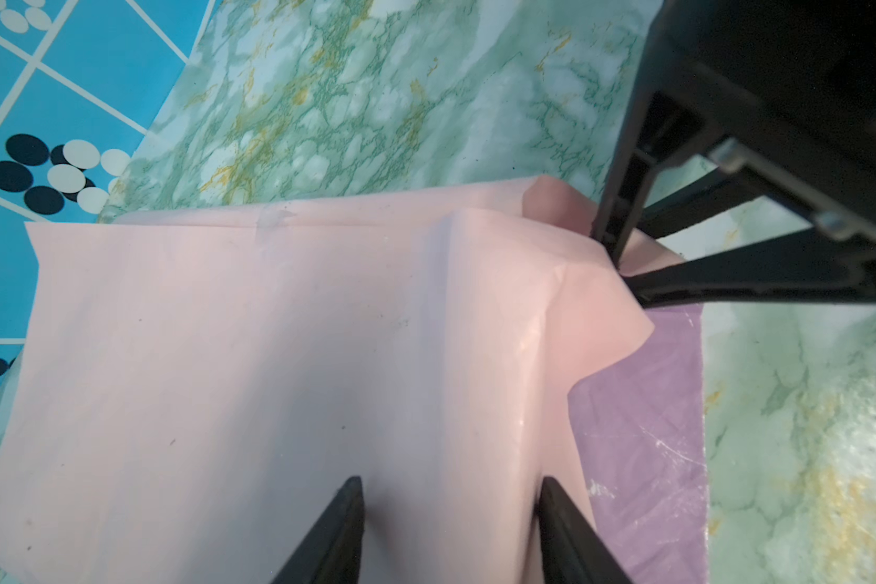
Question: What is the remaining forward travel for the fingers to reach the lilac strip at (643,437)?
Answer: ~1.5 in.

Question: Operator question: is the lilac strip at (643,437) on the right of the gripper?
Answer: Yes.

